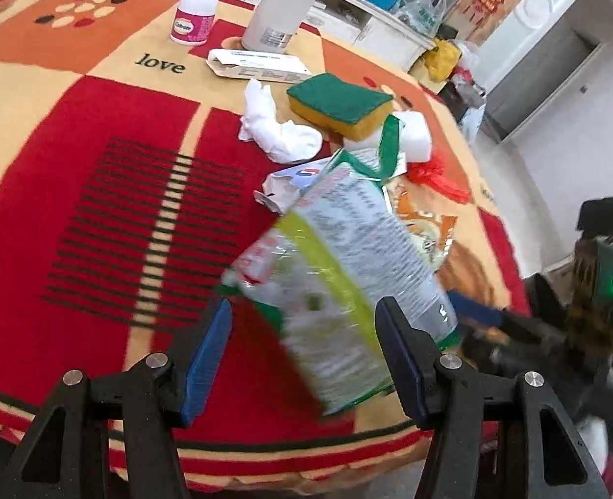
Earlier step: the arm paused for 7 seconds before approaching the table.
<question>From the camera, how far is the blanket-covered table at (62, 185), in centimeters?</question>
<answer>15.2 centimetres</answer>
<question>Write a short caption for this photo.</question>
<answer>Gripper holding a packet over a cluttered table</answer>
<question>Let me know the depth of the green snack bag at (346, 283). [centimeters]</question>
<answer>14.2 centimetres</answer>
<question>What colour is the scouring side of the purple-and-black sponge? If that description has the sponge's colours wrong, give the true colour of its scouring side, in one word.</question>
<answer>Green</answer>
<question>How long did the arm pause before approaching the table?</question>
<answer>7 seconds</answer>
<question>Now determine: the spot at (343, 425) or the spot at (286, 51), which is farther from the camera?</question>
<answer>the spot at (286, 51)</answer>
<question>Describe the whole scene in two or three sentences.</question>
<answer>A gripper with dark fingers reaches over a table covered with a patterned red, orange and tan cloth. A shiny packet is between the fingers, with a sponge, a crumpled white tissue, small boxes and bottles beyond it. Bags and a pale floor can be seen in the background at the upper right.</answer>
